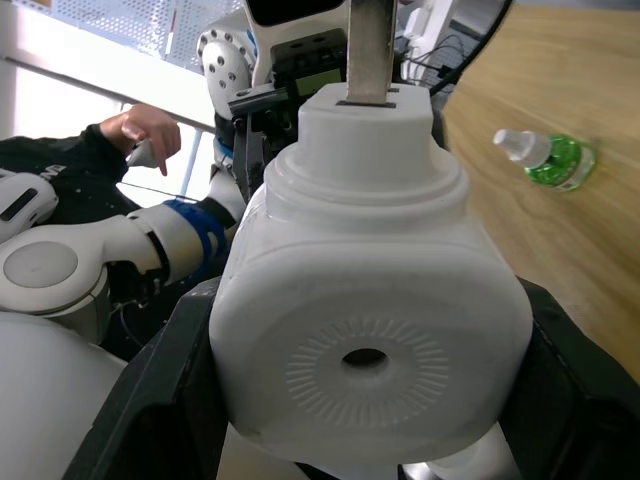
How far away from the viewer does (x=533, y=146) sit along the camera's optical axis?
324 mm

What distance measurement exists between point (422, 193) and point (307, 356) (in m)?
0.034

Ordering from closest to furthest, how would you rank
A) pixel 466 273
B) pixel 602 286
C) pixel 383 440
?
pixel 466 273, pixel 383 440, pixel 602 286

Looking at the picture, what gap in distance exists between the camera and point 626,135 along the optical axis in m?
0.311

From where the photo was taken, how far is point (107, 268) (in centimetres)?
27.2

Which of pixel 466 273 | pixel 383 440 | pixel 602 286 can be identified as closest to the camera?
pixel 466 273

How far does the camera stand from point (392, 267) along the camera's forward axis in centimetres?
6.1

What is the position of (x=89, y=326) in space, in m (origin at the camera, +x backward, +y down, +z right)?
(-0.253, 0.056, -0.150)

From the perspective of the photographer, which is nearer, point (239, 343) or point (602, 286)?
point (239, 343)

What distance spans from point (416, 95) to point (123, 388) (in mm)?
72

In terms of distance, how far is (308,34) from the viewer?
0.554ft

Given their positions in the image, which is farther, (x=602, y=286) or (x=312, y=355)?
(x=602, y=286)

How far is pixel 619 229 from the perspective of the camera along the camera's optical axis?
29.4 cm

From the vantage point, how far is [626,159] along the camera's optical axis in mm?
306

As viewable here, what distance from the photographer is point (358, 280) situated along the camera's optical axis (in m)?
0.061

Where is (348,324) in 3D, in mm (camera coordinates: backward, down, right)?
(-66, 14, 5)

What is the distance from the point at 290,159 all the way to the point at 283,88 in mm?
120

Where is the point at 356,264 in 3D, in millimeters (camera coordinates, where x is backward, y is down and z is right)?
(-60, 4, 6)

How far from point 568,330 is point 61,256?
0.924 ft

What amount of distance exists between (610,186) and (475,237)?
1.070ft

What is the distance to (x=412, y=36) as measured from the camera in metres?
0.840

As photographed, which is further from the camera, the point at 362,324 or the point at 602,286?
the point at 602,286
